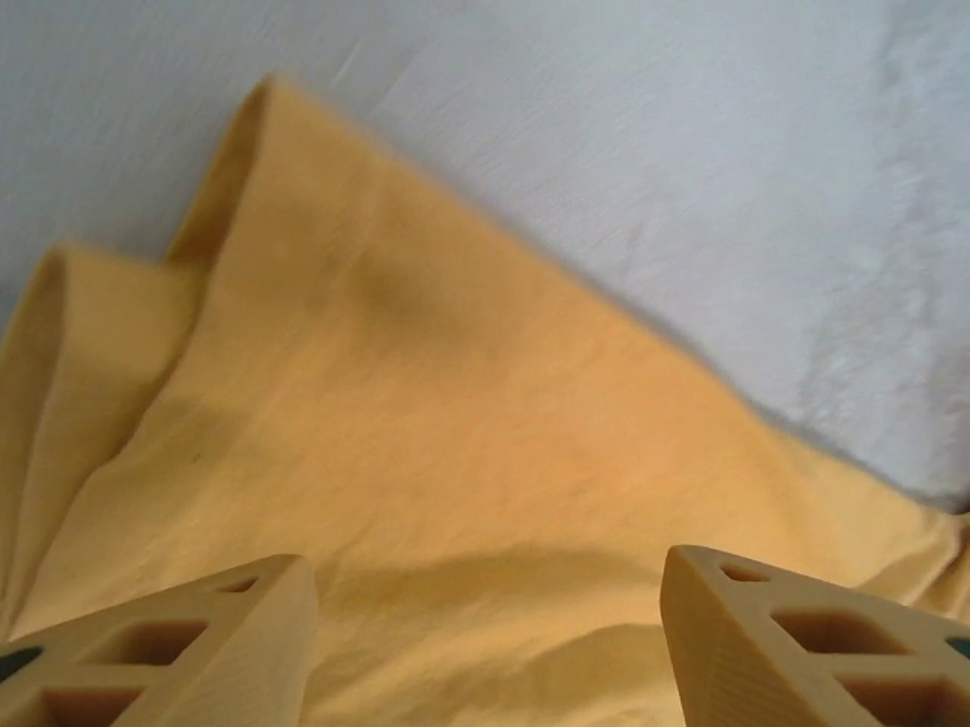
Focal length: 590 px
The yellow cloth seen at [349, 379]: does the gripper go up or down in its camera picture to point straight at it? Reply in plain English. Shift up, then it points at the yellow cloth.
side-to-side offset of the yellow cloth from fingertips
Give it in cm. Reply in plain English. From here, 2.7 centimetres left.
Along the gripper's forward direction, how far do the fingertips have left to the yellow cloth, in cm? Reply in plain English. That'd be 3.5 centimetres.
